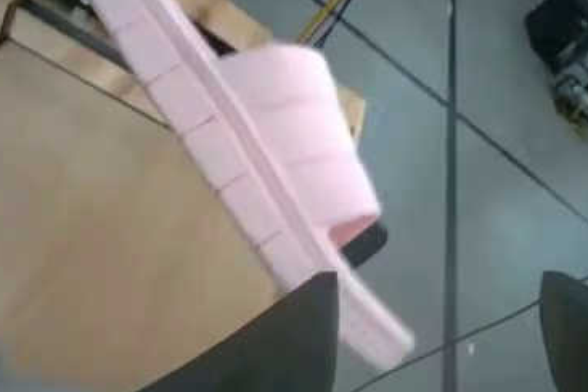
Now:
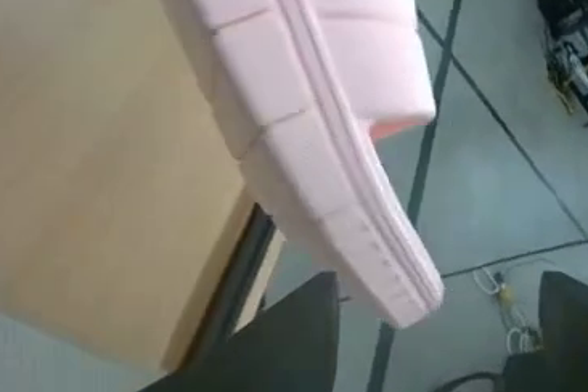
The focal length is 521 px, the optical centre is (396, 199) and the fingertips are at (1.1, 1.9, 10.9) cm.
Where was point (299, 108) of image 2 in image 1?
[277, 230]
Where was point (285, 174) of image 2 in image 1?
[275, 275]
